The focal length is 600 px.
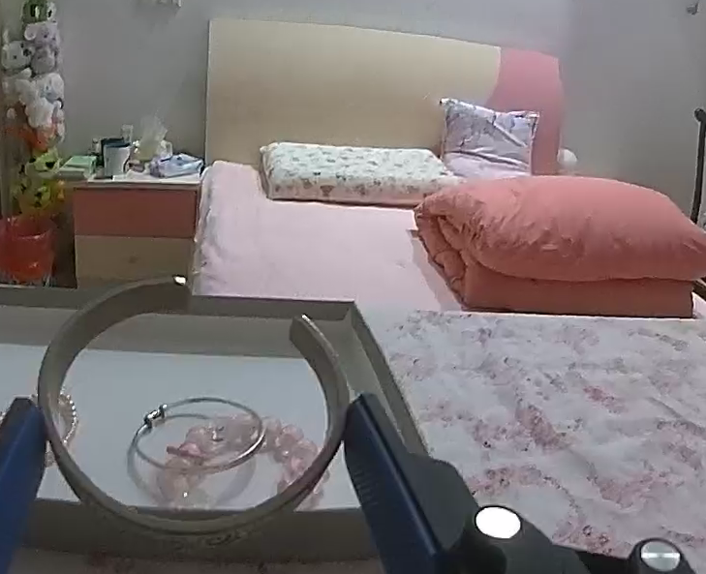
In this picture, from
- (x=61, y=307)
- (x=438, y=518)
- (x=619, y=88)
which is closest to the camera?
(x=438, y=518)

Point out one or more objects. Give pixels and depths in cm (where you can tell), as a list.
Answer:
- pink bead bracelet [292, 440]
- bed [394, 223]: 179.0 cm
- open silver cuff bangle [191, 508]
- nightstand [133, 223]: 196.0 cm
- thin silver bangle [200, 455]

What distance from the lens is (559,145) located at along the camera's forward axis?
2.474m

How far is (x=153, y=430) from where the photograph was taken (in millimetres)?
310

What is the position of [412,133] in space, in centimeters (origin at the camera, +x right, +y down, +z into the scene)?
(25.0, -60.0, 231.2)

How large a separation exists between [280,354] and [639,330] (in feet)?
1.174

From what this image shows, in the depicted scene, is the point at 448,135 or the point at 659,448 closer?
the point at 659,448

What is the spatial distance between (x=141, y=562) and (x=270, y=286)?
107.4 cm

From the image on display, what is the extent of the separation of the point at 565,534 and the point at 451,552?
0.777 feet

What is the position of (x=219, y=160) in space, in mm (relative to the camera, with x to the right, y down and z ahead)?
(-502, -486, 2200)

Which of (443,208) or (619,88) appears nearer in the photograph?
(443,208)

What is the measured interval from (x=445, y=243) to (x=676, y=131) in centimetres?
196.4

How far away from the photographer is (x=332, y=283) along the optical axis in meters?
1.340

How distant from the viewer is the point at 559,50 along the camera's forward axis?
2.401 meters

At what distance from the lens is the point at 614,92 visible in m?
2.525

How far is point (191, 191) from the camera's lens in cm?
194.5

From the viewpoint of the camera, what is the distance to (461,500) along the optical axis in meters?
0.093

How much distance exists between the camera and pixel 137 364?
36.8cm
